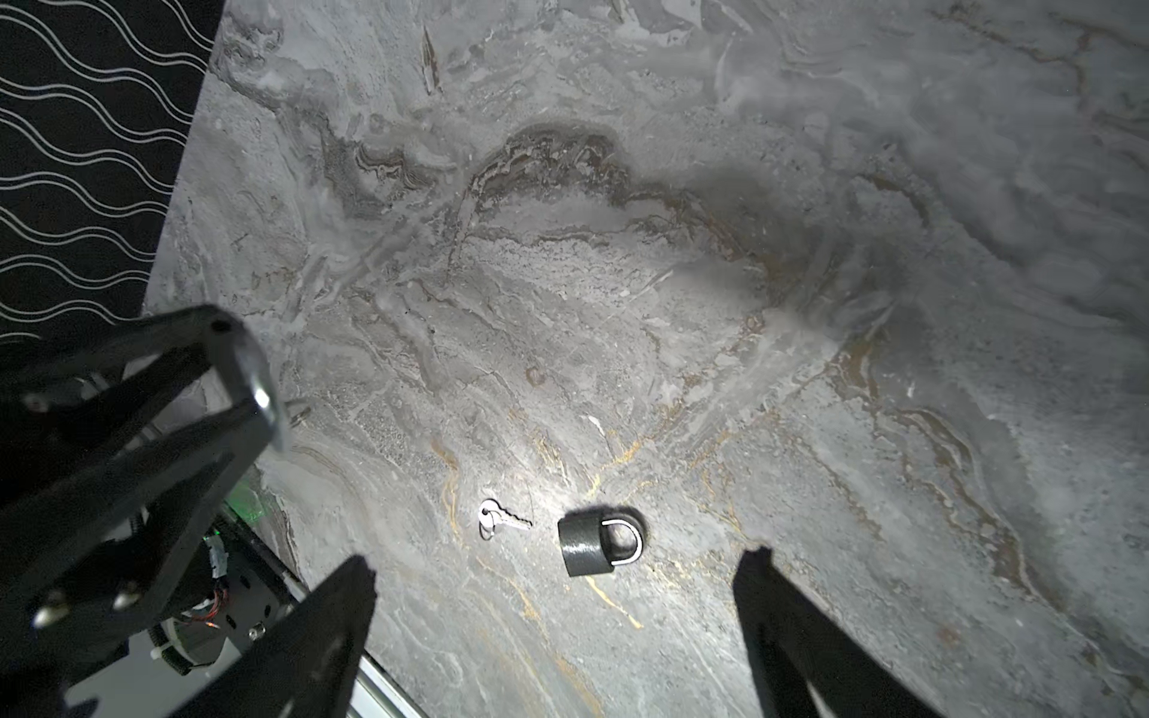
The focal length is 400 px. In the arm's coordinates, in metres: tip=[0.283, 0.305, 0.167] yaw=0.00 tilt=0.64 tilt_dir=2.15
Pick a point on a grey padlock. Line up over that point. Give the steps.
Grey padlock: at (584, 534)
Spot straight below the gripper: (650, 454)
Gap right in the picture ≈ -0.038 m
Gap up in the picture ≈ -0.046 m
Picture right, in the arm's axes = (cos(yaw), sin(yaw)) = (cos(0.00), sin(0.00)) = (1.000, 0.000)
Picture up, in the arm's axes = (-sin(yaw), cos(yaw)) = (0.000, 1.000)
Move = gap right × picture right + gap up × picture up = -0.038 × (1.000, 0.000) + (-0.046) × (0.000, 1.000) = (-0.038, -0.046) m
Goal = tip + move = (0.283, 0.305) + (-0.038, -0.046) = (0.245, 0.259) m
Length of the move = √((-0.038)² + (-0.046)²) = 0.060 m
Lined up to begin with (within 0.02 m)? 0.060 ≥ 0.02, so no
